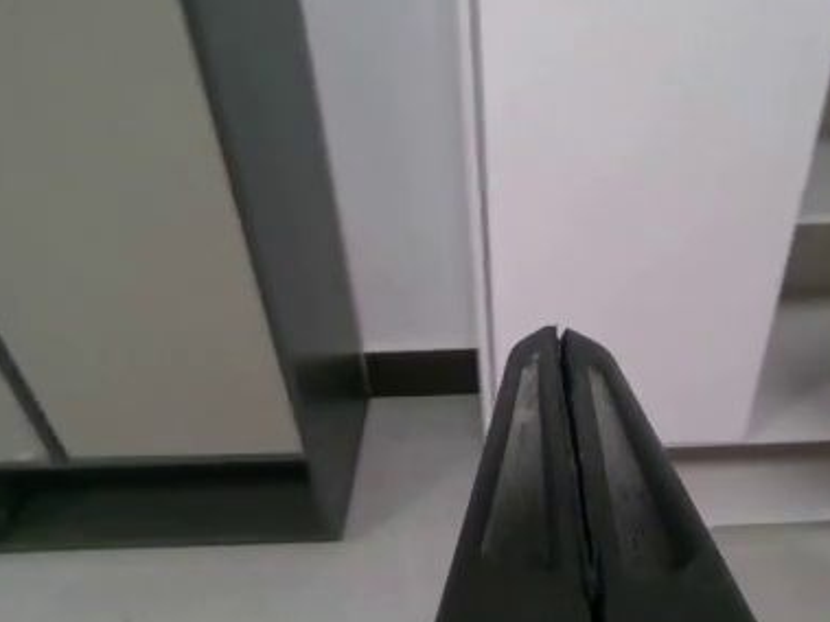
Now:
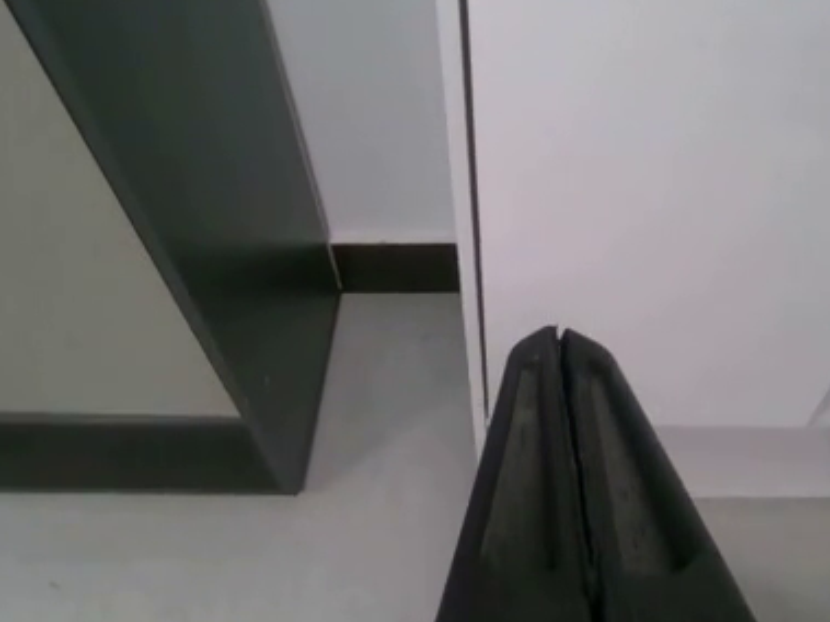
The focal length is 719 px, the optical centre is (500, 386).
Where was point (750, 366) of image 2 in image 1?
[689, 385]
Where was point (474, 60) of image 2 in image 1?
[482, 158]
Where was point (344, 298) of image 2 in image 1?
[372, 402]
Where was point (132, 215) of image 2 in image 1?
[252, 274]
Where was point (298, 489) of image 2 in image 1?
[338, 538]
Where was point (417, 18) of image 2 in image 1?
[436, 176]
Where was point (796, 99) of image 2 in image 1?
[679, 174]
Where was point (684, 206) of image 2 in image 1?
[621, 252]
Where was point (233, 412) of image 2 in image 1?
[298, 449]
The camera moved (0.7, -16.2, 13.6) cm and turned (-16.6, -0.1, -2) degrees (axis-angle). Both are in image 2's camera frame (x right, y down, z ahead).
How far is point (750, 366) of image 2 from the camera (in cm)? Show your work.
Match in image 1: (689, 385)
Lens distortion: small
Corrected for the turn = (689, 385) rotated by (16.6, 0.1, 2) degrees = (702, 178)
Disparity in y = 178 - 366 = -188 px
Pixels from centre = 178 - 386 = -208 px
Depth = (focal length * move down - pixels from centre * move ahead) / disparity = (719 * (-16.2) - (-208) * 13.6) / (-188) = (-11647.8 - (-2828.8)) / (-188) = -8819 / (-188) = 46.9 cm
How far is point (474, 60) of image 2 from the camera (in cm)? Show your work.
Match in image 1: (482, 158)
Lens distortion: small
Corrected for the turn = (482, 158) rotated by (16.6, 0.1, 2) degrees = (494, -103)
Disparity in y = -103 - 60 = -163 px
Pixels from centre = -103 - 386 = -489 px
Depth = (focal length * move down - pixels from centre * move ahead) / disparity = (719 * (-16.2) - (-489) * 13.6) / (-163) = (-11647.8 - (-6650.4)) / (-163) = -4997.4 / (-163) = 30.7 cm
